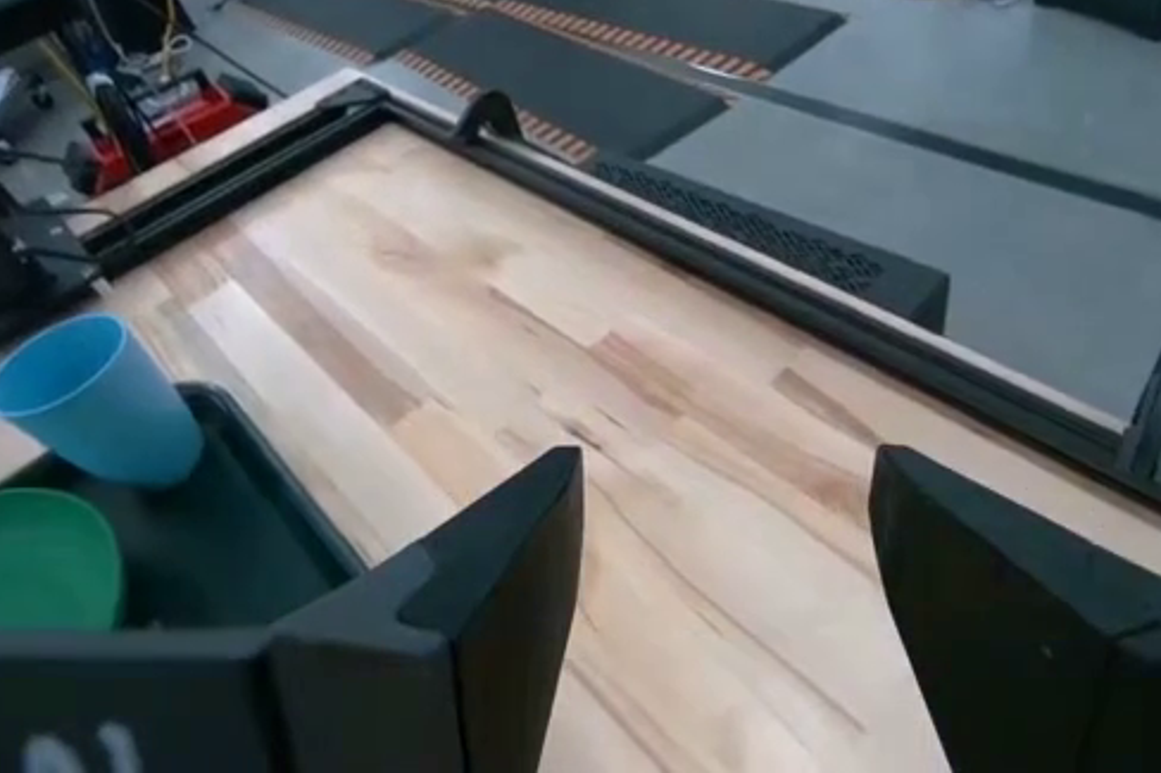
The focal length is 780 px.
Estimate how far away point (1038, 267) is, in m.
1.65
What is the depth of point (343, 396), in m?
0.54
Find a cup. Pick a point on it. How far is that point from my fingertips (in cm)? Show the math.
Where the fingertips would meet: at (732, 484), depth ≈ 10.9 cm
Cup: at (84, 393), depth ≈ 42.3 cm
Forward = object depth − fingertip depth = 42.3 − 10.9 = 31.4 cm
Right of the fingertips ≈ -32.4 cm
Down from the fingertips ≈ 0.5 cm
Distance = √(forward² + right² + down²) = √(31.4² + (-32.4)² + 0.5²) = 45.1 cm
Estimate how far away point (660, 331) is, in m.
0.53
